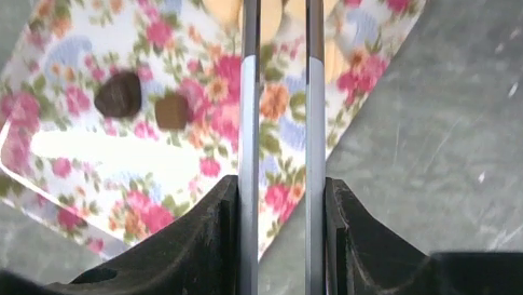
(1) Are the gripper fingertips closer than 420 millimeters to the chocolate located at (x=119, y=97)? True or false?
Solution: true
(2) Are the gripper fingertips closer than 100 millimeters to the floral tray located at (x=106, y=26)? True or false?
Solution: false
